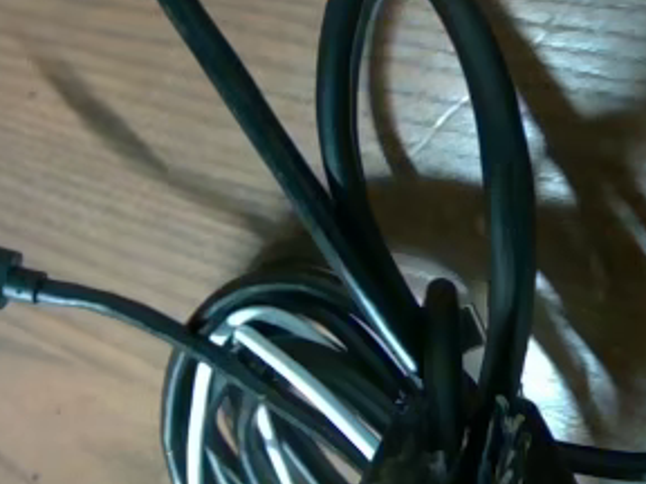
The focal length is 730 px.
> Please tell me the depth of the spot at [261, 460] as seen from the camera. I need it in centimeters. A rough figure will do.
About 17 cm.
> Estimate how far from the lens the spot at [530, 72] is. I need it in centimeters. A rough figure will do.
About 11 cm.
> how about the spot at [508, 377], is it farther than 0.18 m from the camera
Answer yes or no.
No.
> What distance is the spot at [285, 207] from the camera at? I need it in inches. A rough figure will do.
About 6 in.
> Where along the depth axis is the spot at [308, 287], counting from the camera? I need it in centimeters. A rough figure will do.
About 14 cm.
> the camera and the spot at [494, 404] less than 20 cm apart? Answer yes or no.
Yes.
